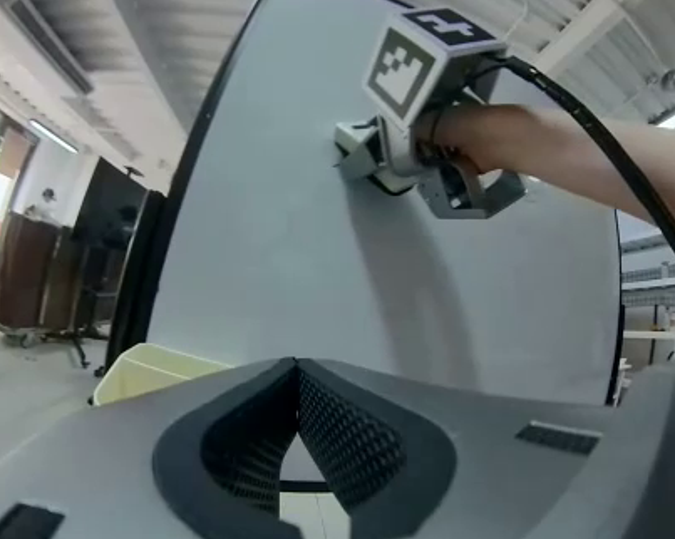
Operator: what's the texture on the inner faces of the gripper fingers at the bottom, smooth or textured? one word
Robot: textured
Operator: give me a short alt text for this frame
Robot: Hand-held gripper working against a whiteboard
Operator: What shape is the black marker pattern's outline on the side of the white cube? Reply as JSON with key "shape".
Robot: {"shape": "square"}
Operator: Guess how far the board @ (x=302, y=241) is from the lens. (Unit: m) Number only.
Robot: 0.289
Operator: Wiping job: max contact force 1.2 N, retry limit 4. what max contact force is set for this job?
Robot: 1.2 N
